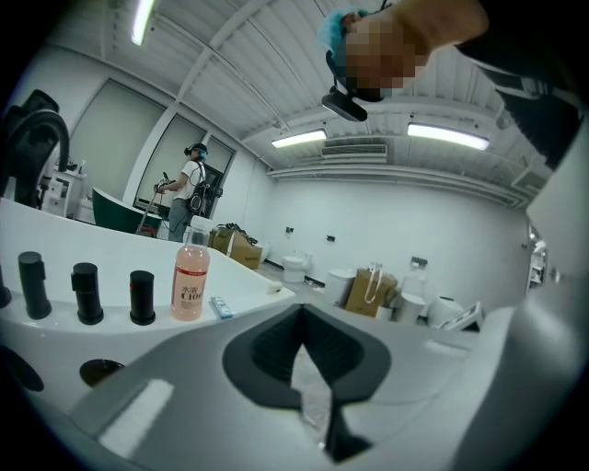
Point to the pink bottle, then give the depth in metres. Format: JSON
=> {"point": [190, 277], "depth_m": 0.19}
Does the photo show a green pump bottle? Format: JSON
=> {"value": false}
